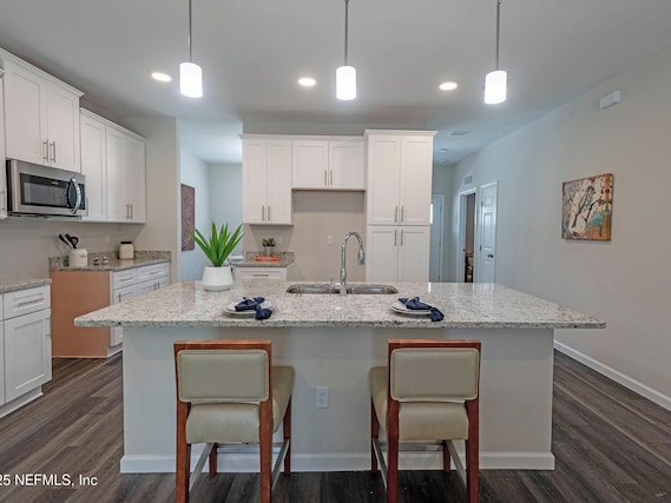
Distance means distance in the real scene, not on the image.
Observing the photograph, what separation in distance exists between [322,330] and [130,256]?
12.3 ft

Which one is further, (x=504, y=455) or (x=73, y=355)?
(x=73, y=355)

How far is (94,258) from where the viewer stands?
428cm

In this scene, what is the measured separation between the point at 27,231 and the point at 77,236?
649 mm

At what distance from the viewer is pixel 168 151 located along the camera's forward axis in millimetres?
4764

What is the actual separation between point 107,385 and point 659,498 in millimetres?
3738

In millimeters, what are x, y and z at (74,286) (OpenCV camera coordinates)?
(-2563, 348, 3649)

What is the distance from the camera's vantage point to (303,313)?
1.78 meters

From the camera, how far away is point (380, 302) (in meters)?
2.08

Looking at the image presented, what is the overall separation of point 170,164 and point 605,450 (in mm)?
5151

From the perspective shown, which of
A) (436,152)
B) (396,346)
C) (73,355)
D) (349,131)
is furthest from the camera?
(436,152)

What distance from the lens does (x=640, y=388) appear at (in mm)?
2884

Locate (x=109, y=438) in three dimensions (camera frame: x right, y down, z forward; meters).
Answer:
(-1.41, 1.17, 2.31)

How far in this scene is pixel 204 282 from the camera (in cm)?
236

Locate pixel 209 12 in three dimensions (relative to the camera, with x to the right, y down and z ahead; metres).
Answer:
(-0.83, -1.58, 2.42)

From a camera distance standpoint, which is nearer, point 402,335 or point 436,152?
point 402,335

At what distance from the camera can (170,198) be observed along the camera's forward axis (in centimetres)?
480

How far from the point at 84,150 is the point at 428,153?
3.70m

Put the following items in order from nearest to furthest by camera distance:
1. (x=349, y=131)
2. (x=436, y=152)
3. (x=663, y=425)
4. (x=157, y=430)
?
1. (x=157, y=430)
2. (x=663, y=425)
3. (x=349, y=131)
4. (x=436, y=152)

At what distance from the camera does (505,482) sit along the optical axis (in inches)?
73.5

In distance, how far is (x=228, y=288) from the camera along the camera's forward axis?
2.42m

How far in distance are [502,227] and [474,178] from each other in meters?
1.41

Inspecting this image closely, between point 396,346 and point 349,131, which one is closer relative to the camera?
point 396,346
